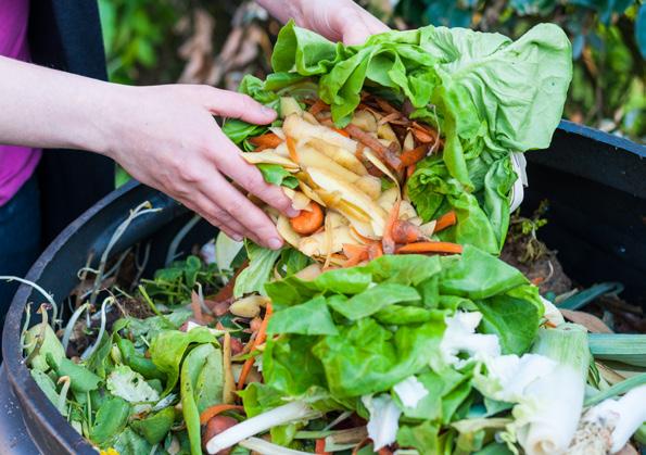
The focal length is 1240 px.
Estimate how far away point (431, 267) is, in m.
0.89
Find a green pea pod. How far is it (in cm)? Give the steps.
Pixel: (75, 375)
Endpoints: (47, 357), (97, 387)
Size in pixels = √((97 - 47)² + (387 - 357)²) = 58 px
Actual size ≈ 4.7 cm
Depth = focal length × actual size / size in pixels = 1240 × 4.7 / 58 = 100.5 cm
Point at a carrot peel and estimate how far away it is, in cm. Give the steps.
Pixel: (254, 346)
Endpoints: (238, 389), (270, 302)
Size in pixels = √((270 - 238)² + (389 - 302)²) = 93 px
Actual size ≈ 7.3 cm
Depth = focal length × actual size / size in pixels = 1240 × 7.3 / 93 = 97.3 cm
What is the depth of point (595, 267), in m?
1.22
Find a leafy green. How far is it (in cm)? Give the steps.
Pixel: (450, 100)
Endpoints: (280, 30), (541, 148)
Size in pixels = √((541 - 280)² + (148 - 30)²) = 286 px
Actual size ≈ 22.9 cm
Depth = focal length × actual size / size in pixels = 1240 × 22.9 / 286 = 99.3 cm
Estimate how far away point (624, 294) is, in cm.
120.4
